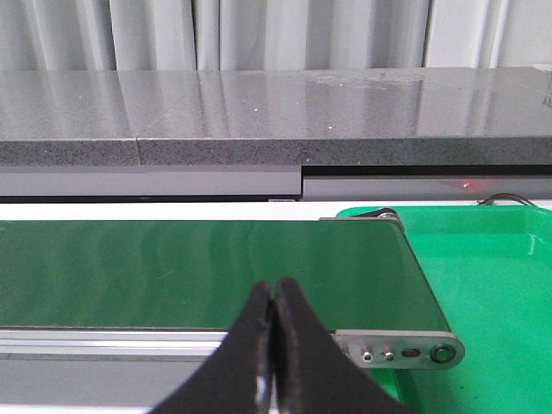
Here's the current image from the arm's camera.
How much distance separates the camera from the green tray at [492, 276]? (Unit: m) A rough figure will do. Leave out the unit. 0.43
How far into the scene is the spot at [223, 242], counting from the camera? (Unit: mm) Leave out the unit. 376
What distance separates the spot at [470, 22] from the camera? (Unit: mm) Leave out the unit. 1047
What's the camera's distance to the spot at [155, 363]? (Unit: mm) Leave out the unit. 298
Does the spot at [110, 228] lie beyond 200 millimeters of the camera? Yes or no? Yes.
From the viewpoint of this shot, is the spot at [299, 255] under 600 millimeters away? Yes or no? Yes.
